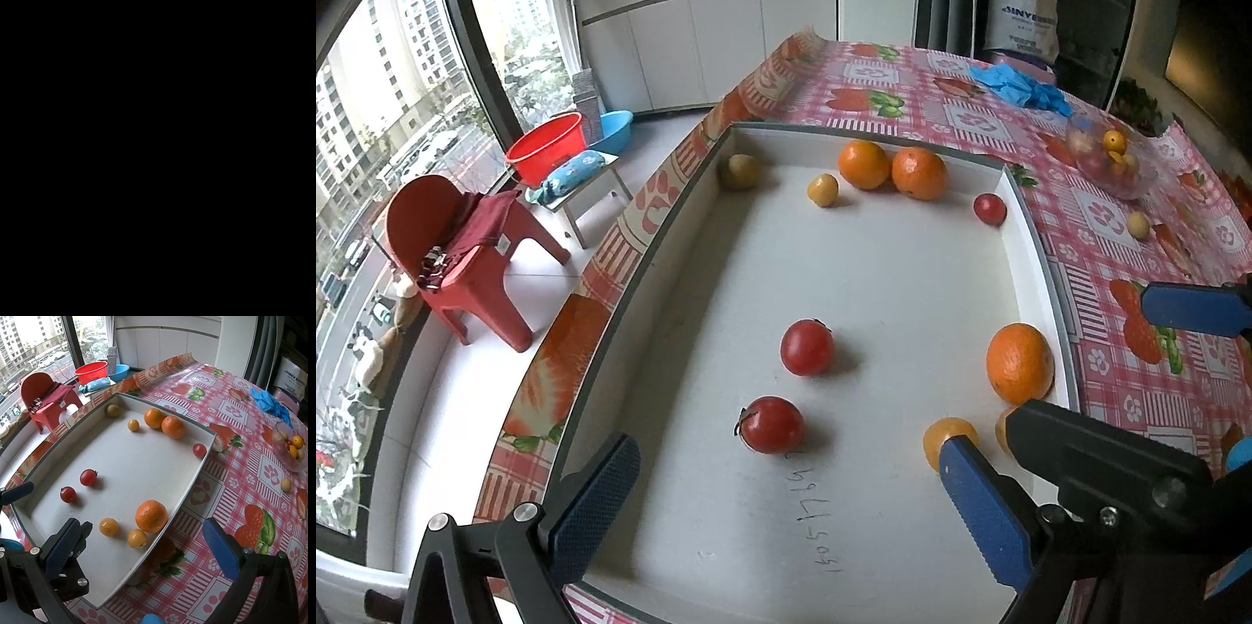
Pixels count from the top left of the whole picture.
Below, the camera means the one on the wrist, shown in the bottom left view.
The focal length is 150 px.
depth reading for the large orange at [151, 516] ... 149 millimetres
excess range of pixel [50, 421] relative to pixel [124, 550] ... 642 millimetres
pixel [257, 496] depth value ... 196 millimetres
lens-to-pixel [134, 455] distance ... 224 millimetres
excess range of pixel [62, 407] relative to pixel [83, 474] ... 651 millimetres
